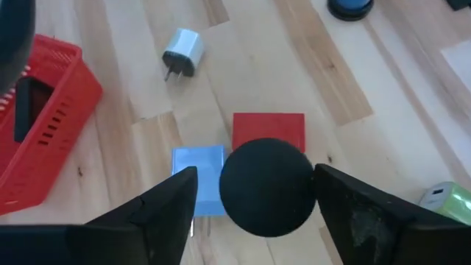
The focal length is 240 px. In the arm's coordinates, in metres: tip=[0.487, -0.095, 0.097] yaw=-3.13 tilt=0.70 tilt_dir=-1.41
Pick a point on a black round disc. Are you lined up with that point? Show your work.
Black round disc: at (267, 176)
Going straight down, the gripper lands at: (259, 177)
Error right in the picture ~ 0.004 m
Error up in the picture ~ 0.000 m
Picture right, in the arm's axes = (cos(yaw), sin(yaw)) = (cos(-3.13), sin(-3.13)) = (-1.000, -0.012)
Picture up, in the arm's axes = (-sin(yaw), cos(yaw)) = (0.012, -1.000)
Move = error right * picture right + error up * picture up = 0.004 * (-1.000, -0.012) + 0.000 * (0.012, -1.000) = (-0.004, 0.000) m
New position = tip + move = (0.487, -0.095) + (-0.004, 0.000) = (0.483, -0.095) m
Distance to move = sqrt((-0.004)**2 + 0.000**2) = 0.004 m
Lined up (within 0.02 m)? 0.004 < 0.02, so yes
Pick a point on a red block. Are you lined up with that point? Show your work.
Red block: at (280, 126)
Going straight down, the gripper lands at: (259, 177)
Error right in the picture ~ 0.017 m
Error up in the picture ~ 0.057 m
Picture right, in the arm's axes = (cos(yaw), sin(yaw)) = (cos(-3.13), sin(-3.13)) = (-1.000, -0.012)
Picture up, in the arm's axes = (-sin(yaw), cos(yaw)) = (0.012, -1.000)
Move = error right * picture right + error up * picture up = 0.017 * (-1.000, -0.012) + 0.057 * (0.012, -1.000) = (-0.016, -0.057) m
New position = tip + move = (0.487, -0.095) + (-0.016, -0.057) = (0.471, -0.152) m
Distance to move = sqrt((-0.016)**2 + (-0.057)**2) = 0.059 m
Lined up (within 0.02 m)? 0.059 >= 0.02, so no
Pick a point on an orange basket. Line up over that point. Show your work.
Orange basket: at (32, 158)
Going straight down, the gripper lands at: (259, 177)
Error right in the picture ~ -0.182 m
Error up in the picture ~ 0.025 m
Picture right, in the arm's axes = (cos(yaw), sin(yaw)) = (cos(-3.13), sin(-3.13)) = (-1.000, -0.012)
Picture up, in the arm's axes = (-sin(yaw), cos(yaw)) = (0.012, -1.000)
Move = error right * picture right + error up * picture up = -0.182 * (-1.000, -0.012) + 0.025 * (0.012, -1.000) = (0.182, -0.023) m
New position = tip + move = (0.487, -0.095) + (0.182, -0.023) = (0.669, -0.118) m
Distance to move = sqrt(0.182**2 + (-0.023)**2) = 0.183 m
Lined up before the move (within 0.02 m)? 0.183 >= 0.02, so no
